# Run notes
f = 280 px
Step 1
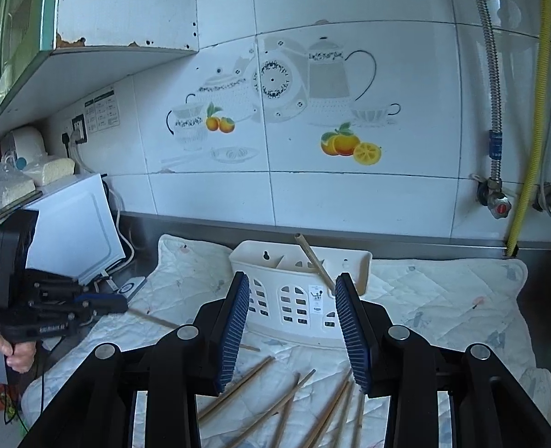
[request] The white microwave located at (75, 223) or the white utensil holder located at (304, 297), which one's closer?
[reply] The white utensil holder.
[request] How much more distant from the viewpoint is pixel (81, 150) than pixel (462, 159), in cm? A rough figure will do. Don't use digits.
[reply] Thirty-six centimetres.
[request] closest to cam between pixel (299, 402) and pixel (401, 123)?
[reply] Pixel (299, 402).
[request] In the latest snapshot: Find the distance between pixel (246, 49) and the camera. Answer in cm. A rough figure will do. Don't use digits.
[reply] Forty-two centimetres.
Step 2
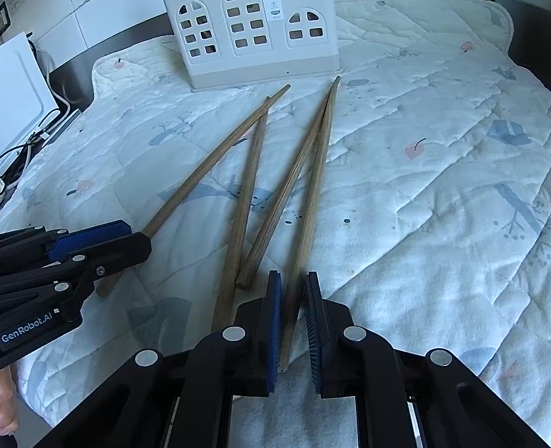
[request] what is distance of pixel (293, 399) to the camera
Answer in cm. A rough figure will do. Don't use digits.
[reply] Nine centimetres.
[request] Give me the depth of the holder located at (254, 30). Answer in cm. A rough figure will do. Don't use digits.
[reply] Twenty-five centimetres.
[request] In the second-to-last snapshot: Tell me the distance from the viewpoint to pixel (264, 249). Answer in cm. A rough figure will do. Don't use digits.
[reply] Forty-four centimetres.
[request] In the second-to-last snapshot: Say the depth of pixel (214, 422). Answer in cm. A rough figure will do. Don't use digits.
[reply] Twenty-nine centimetres.
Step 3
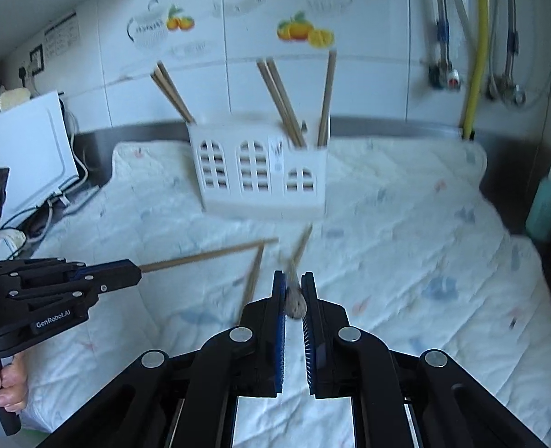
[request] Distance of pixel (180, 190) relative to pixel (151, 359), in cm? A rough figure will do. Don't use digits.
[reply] Forty-seven centimetres.
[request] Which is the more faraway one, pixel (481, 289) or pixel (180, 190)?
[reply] Pixel (180, 190).
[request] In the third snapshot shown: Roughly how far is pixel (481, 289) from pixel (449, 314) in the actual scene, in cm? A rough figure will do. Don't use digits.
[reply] Six centimetres.
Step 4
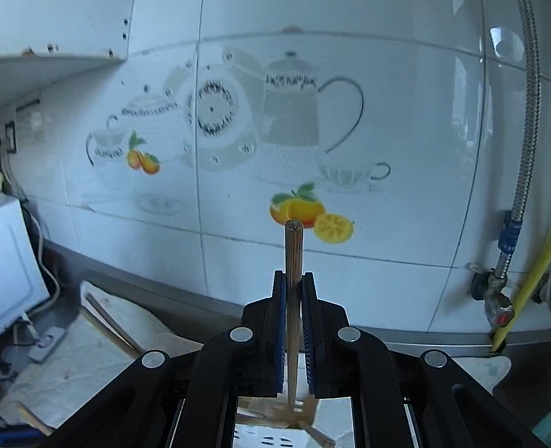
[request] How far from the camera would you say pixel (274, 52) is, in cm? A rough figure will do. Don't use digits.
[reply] Twenty-six centimetres.
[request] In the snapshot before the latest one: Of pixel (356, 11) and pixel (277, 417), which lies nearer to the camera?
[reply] Pixel (277, 417).
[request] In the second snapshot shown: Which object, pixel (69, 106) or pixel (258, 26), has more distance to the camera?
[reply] Pixel (69, 106).
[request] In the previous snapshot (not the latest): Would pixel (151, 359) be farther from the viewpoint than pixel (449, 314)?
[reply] No.
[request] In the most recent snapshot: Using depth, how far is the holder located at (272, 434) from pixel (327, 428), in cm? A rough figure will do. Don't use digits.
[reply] Twelve centimetres.
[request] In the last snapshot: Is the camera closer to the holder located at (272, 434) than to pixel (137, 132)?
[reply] Yes.
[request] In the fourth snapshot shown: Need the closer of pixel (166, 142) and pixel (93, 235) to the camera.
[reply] Pixel (166, 142).
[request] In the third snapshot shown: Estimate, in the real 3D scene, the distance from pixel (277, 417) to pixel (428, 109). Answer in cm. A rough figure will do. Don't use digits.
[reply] Fifty-one centimetres.
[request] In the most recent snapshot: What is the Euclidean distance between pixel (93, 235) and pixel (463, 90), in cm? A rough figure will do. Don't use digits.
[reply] Sixty-two centimetres.
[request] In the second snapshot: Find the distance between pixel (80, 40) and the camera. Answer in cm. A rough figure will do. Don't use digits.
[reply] Forty-one centimetres.
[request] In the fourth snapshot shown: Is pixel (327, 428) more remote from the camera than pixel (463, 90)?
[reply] Yes.
